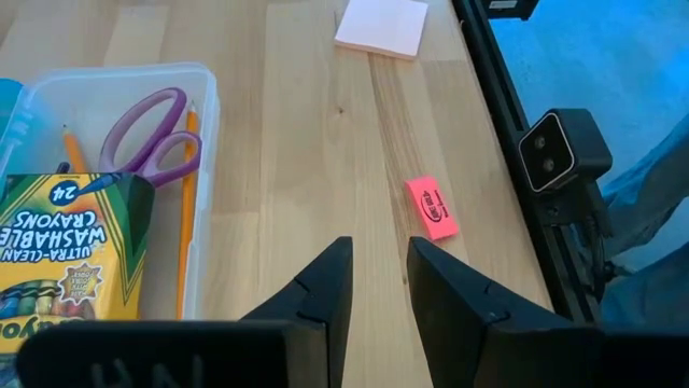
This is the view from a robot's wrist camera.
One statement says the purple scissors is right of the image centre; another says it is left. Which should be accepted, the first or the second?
the second

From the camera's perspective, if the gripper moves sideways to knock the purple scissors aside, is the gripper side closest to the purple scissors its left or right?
left

